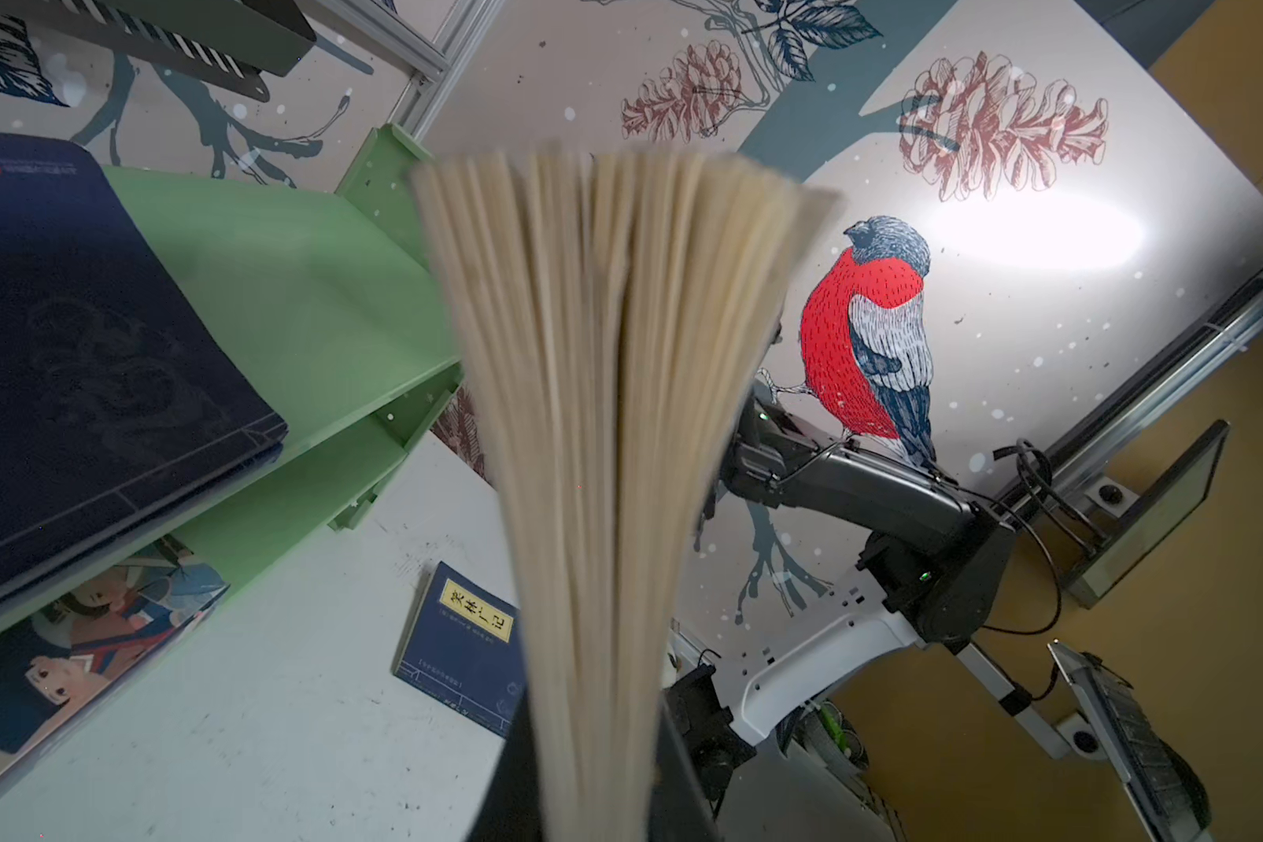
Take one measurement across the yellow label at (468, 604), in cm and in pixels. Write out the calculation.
True size: about 9.1 cm
Edges: (443, 589), (511, 631)
Apparent size = sqrt((511 - 443)^2 + (631 - 589)^2) = 80 px
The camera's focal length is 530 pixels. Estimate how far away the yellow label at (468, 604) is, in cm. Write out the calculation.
Depth = focal length * true size / apparent size = 530 * 9.1 / 80 = 60.3 cm
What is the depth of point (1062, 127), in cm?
64.4
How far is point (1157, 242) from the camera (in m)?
0.660
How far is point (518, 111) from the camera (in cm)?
78.2
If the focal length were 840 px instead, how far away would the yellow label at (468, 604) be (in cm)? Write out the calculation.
Depth = focal length * true size / apparent size = 840 * 9.1 / 80 = 95.5 cm
